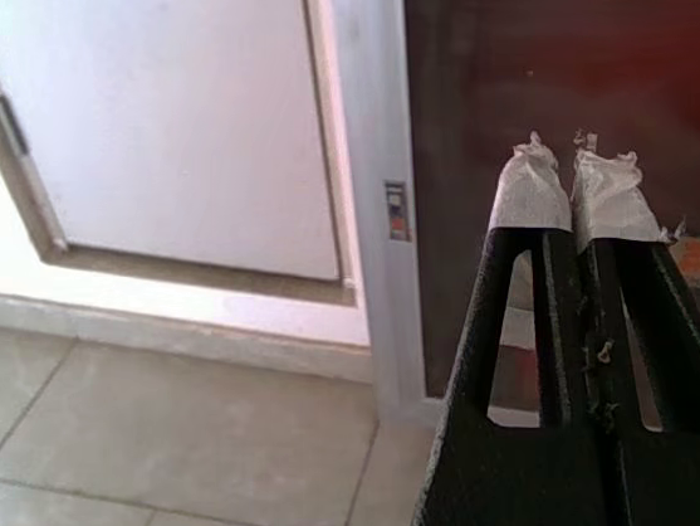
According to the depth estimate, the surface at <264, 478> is 1.35 metres from the camera.
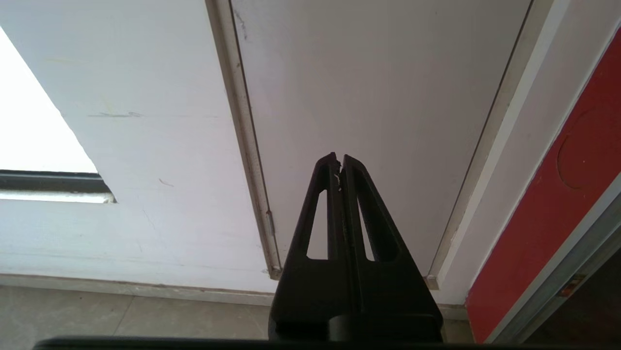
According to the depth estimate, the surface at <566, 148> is 0.59 metres from the camera.
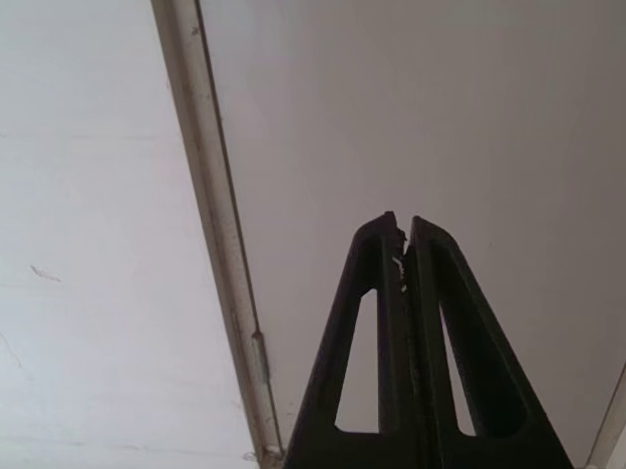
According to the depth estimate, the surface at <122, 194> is 0.74 metres from the camera.
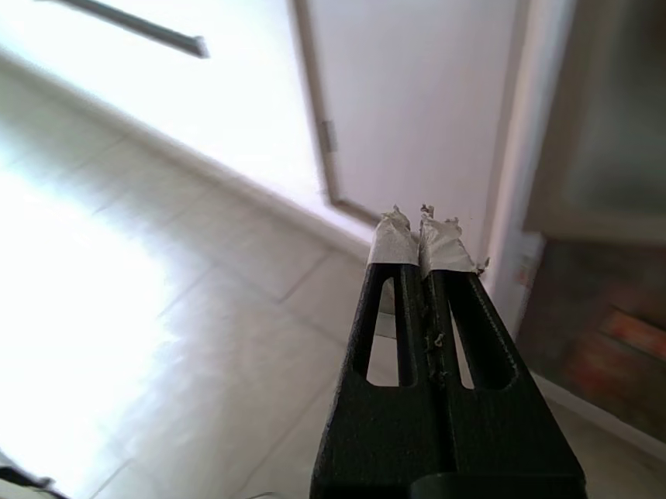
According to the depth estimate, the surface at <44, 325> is 1.75 metres from the camera.
